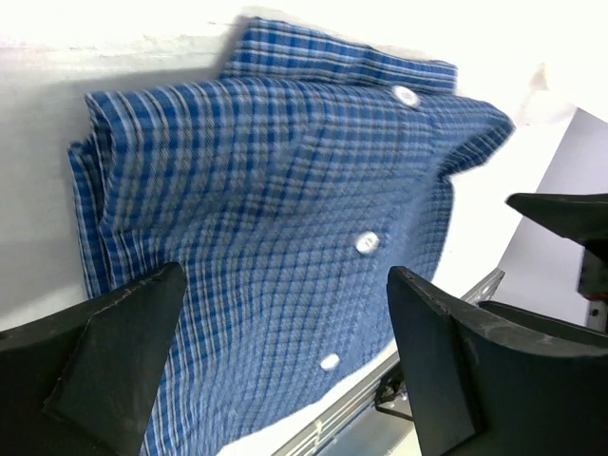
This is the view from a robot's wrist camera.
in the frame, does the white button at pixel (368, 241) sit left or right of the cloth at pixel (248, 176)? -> Right.
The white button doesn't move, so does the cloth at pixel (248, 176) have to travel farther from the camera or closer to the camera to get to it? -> Farther.
